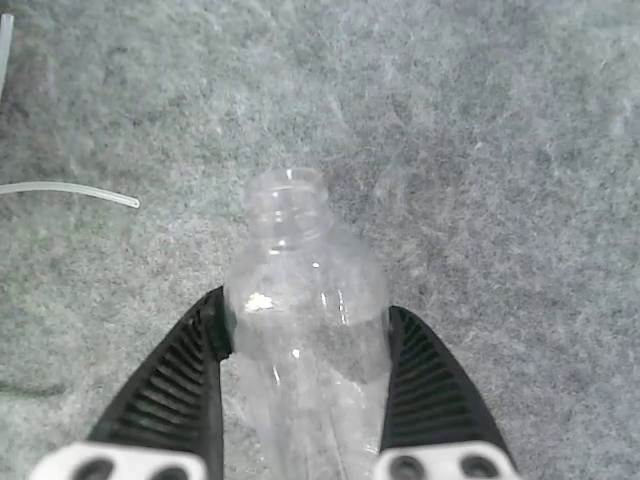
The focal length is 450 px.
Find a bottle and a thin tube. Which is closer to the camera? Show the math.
Bottle: at (307, 295), depth ≈ 12.3 cm
Thin tube: at (132, 202), depth ≈ 16.2 cm
Depths: 12.3 < 16.2
Answer: bottle
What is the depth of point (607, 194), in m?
0.174
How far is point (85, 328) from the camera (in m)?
0.182
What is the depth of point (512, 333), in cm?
18.0
